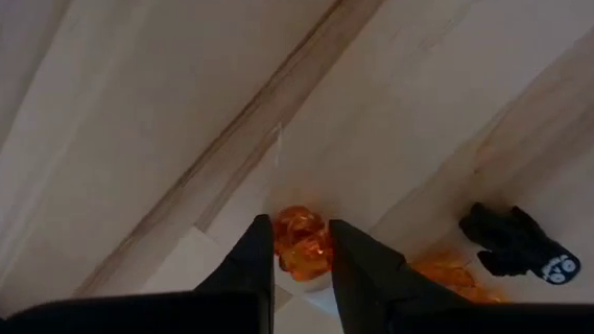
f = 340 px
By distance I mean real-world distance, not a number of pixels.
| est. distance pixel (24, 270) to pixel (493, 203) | 6.4 in |
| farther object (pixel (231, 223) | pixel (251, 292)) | pixel (231, 223) |
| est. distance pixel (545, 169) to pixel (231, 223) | 3.7 in |
